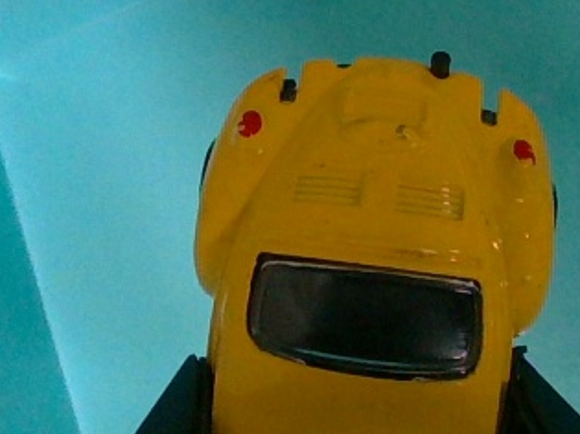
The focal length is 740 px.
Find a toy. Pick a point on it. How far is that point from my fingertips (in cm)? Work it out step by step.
Where the fingertips would meet: pixel (336, 363), depth ≈ 10.2 cm
Toy: pixel (369, 330), depth ≈ 8.1 cm
Forward = object depth - fingertip depth = 8.1 - 10.2 = -2.1 cm
Right of the fingertips ≈ 0.2 cm
Down from the fingertips ≈ -0.8 cm
Distance = sqrt(forward^2 + right^2 + down^2) = sqrt((-2.1)^2 + 0.2^2 + (-0.8)^2) = 2.3 cm
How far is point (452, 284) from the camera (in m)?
0.081
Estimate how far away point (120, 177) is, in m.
0.249
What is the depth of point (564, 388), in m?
0.207
